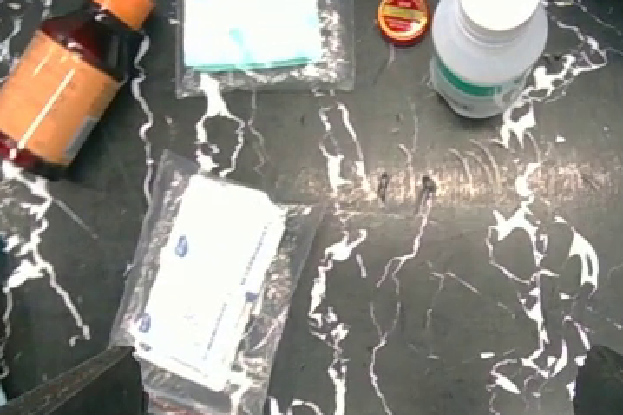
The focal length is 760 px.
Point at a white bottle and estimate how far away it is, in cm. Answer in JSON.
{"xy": [490, 26], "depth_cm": 26.6}
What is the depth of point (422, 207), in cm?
36.6
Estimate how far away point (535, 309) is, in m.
0.36
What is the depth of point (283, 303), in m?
0.37
